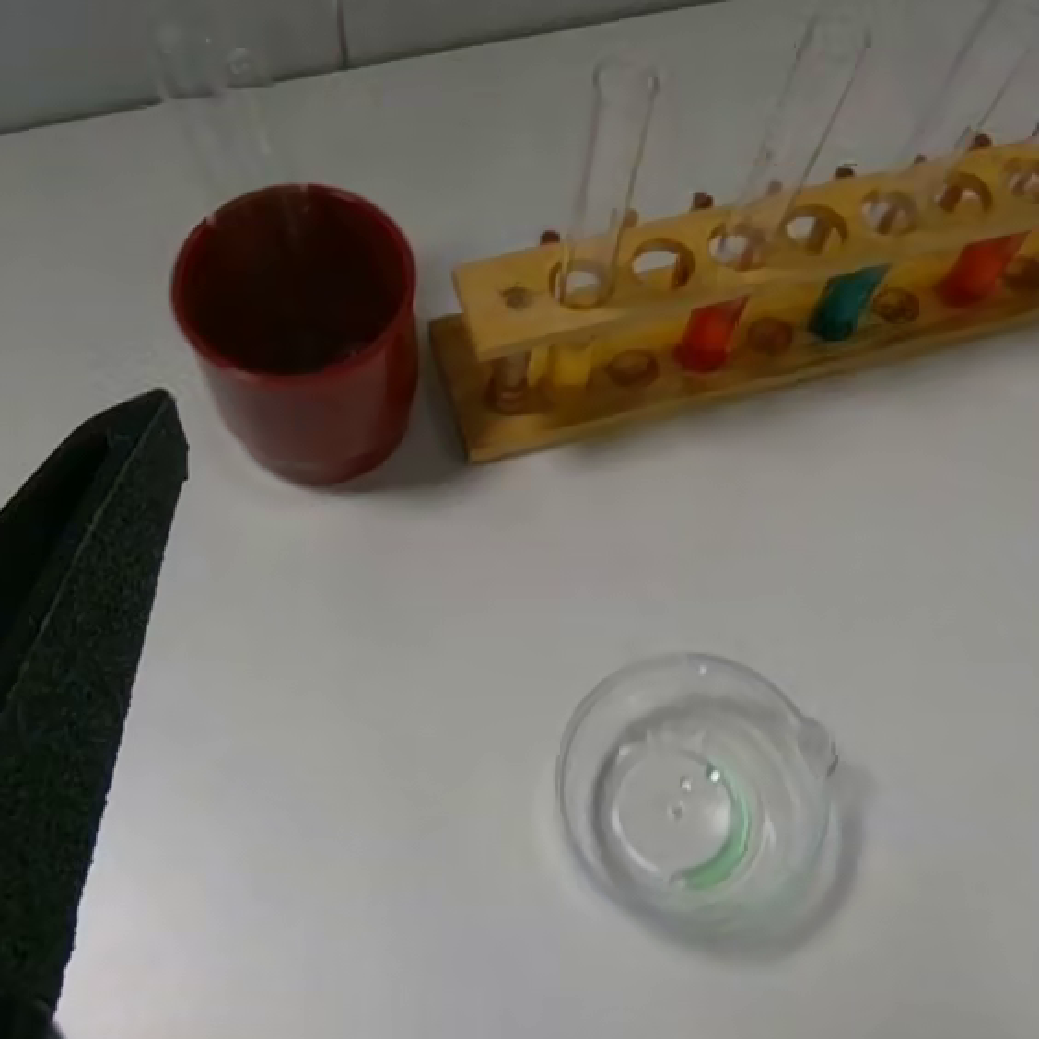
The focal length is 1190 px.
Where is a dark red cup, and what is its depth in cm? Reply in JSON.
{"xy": [293, 266], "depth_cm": 43.8}
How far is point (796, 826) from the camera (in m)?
0.41
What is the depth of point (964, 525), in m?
0.47
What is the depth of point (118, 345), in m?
0.49
